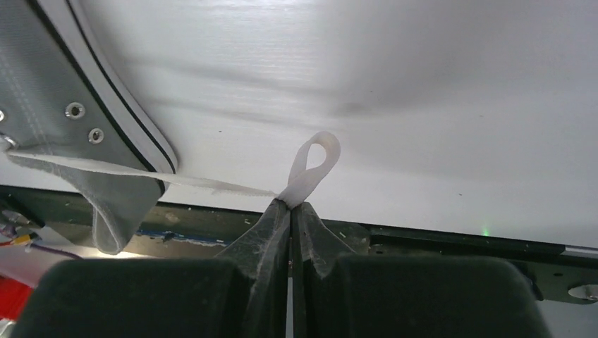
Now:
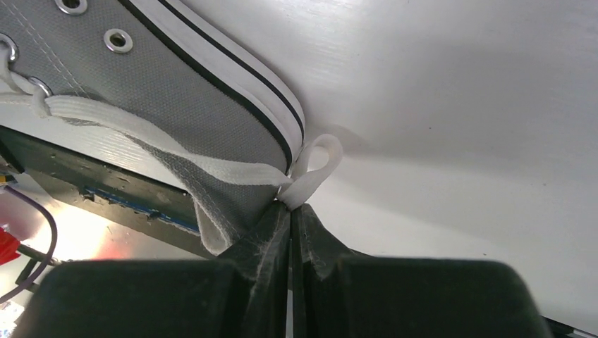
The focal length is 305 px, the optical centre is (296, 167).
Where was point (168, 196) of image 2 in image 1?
[177, 214]
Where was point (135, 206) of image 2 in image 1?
[150, 232]
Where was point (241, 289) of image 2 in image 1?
on the gripper
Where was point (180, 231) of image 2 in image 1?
[194, 246]
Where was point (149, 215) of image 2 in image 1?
[164, 237]
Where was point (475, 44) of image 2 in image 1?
[377, 13]
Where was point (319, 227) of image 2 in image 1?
on the gripper
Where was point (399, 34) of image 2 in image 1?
[317, 20]
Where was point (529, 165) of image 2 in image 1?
[461, 103]
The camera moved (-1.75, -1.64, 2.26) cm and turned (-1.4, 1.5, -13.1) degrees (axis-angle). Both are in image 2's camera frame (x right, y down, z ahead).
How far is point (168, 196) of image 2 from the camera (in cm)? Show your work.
Same point in image 1: (177, 214)
Lens distortion: small
Corrected for the turn = (177, 214) rotated by (1.4, -1.5, 13.1) degrees = (161, 178)
Parallax in y = 178 − 196 = -18 px
Pixels from centre = 178 − 167 = 11 px
Depth = (focal length × move down − pixels from centre × move ahead) ÷ parallax = (305 × (-1.64) − 11 × 2.26) ÷ (-18) = (-500.2 − 24.86) ÷ (-18) = -525.06 ÷ (-18) = 29.2 cm
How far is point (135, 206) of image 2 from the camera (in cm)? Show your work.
Same point in image 1: (150, 232)
Lens distortion: small
Corrected for the turn = (150, 232) rotated by (1.4, -1.5, 13.1) degrees = (130, 189)
Parallax in y = 189 − 206 = -17 px
Pixels from centre = 189 − 167 = 22 px
Depth = (focal length × move down − pixels from centre × move ahead) ÷ parallax = (305 × (-1.64) − 22 × 2.26) ÷ (-17) = (-500.2 − 49.72) ÷ (-17) = -549.92 ÷ (-17) = 32.3 cm
